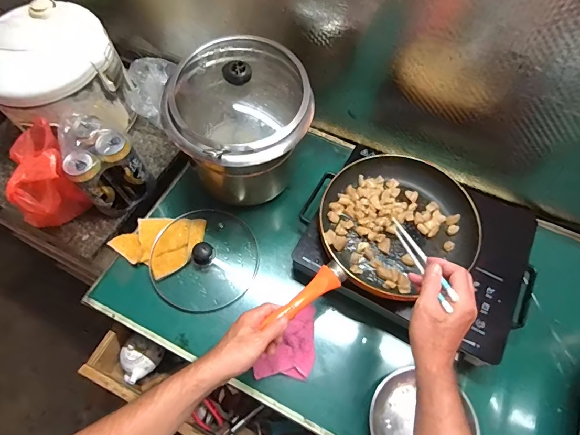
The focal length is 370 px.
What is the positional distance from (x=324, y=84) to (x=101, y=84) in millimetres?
494

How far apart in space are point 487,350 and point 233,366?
42.5cm

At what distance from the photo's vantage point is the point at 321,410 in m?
0.652

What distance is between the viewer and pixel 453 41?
603 millimetres

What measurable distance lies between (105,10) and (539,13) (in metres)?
1.074

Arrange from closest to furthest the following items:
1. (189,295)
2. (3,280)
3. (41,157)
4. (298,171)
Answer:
(41,157)
(189,295)
(298,171)
(3,280)

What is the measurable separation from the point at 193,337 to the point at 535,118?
2.392 feet

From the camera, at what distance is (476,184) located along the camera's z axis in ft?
2.733

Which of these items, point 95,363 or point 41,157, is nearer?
point 41,157

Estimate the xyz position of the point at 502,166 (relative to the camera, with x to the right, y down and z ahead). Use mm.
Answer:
(455, -108, 783)

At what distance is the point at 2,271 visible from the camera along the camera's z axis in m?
1.563

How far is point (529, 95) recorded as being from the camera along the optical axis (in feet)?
2.021

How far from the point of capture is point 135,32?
3.600 feet

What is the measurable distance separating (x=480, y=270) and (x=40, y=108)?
2.935 ft

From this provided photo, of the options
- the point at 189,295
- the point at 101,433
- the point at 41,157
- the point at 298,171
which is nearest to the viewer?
the point at 101,433

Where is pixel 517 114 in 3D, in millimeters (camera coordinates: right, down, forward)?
(407, -184, 654)

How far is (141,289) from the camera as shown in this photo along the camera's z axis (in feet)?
2.330

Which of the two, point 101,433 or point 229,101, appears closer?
point 101,433

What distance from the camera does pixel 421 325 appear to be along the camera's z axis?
0.443m

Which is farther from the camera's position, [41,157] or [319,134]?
[319,134]

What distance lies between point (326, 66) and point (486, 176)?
44.3cm

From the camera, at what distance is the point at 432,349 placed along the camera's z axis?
0.431m

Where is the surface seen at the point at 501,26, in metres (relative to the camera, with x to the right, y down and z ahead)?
(0.315, -0.284, 0.545)
